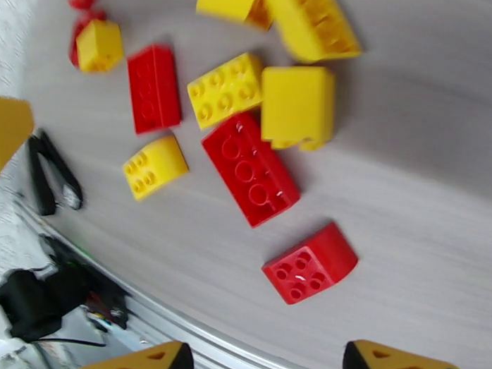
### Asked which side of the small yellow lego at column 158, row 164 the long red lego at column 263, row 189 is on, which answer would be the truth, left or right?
right

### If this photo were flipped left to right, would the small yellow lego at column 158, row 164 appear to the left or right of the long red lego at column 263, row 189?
right

